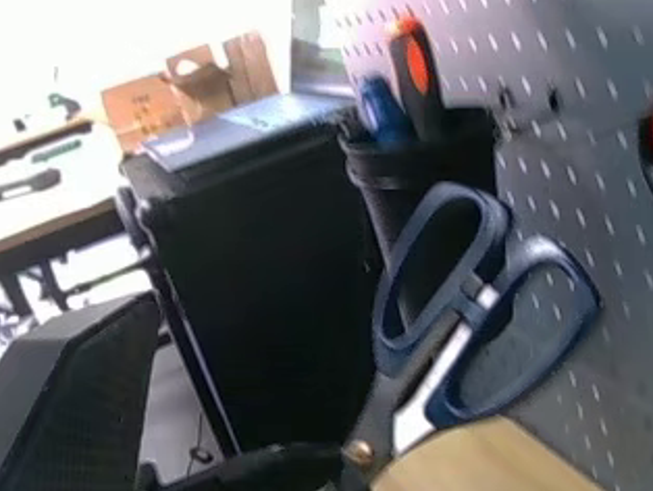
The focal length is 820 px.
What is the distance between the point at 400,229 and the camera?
0.41m

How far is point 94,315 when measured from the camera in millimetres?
92

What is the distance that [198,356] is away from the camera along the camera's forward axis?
92.0 cm

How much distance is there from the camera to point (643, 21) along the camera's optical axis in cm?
32.9

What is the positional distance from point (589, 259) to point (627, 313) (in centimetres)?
3.4

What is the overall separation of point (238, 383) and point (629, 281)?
23.62 inches

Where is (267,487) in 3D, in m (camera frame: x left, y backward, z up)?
(0.021, -0.302, -0.089)

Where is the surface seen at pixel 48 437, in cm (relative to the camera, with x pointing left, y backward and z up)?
(2.5, -7.4, -1.7)

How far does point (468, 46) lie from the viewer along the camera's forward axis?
0.48 meters

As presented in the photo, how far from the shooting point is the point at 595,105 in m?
0.38

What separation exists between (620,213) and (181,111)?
1.11 m

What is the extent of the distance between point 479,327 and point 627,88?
0.458ft

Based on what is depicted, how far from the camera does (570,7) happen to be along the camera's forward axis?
0.37 metres

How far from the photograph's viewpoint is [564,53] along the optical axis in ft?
1.28

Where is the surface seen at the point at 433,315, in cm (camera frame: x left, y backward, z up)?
(-3.9, -30.1, -2.5)

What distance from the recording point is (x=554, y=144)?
0.42 metres

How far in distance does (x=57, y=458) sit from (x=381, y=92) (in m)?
0.38
